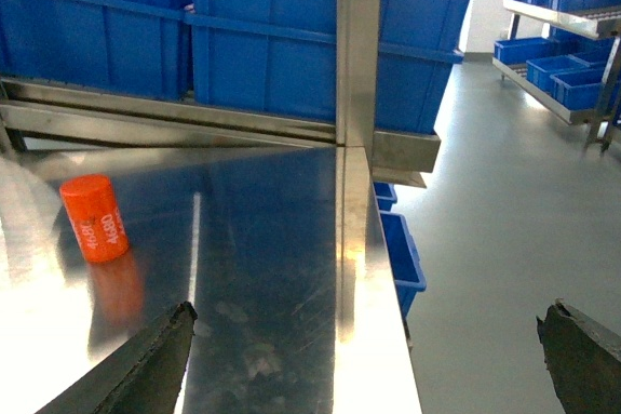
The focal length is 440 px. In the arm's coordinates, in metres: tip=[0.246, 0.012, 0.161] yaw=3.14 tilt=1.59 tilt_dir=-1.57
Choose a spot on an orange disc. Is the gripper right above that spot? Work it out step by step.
Orange disc: at (89, 200)
Going straight down, the gripper lands: below the image
Error right in the image ≈ -0.247 m
Error up in the image ≈ 0.302 m
Image right, in the arm's axes = (cos(yaw), sin(yaw)) = (cos(3.14), sin(3.14)) = (-1.000, 0.002)
Image up, in the arm's axes = (-sin(yaw), cos(yaw)) = (-0.002, -1.000)
Move = error right × image right + error up × image up = -0.247 × (-1.000, 0.002) + 0.302 × (-0.002, -1.000) = (0.246, -0.302) m
Goal = tip + move = (0.246, 0.012) + (0.246, -0.302) = (0.492, -0.290) m
Length of the move = √(0.246² + (-0.302)²) = 0.390 m
Lined up (within 0.02 m)? 0.390 ≥ 0.02, so no
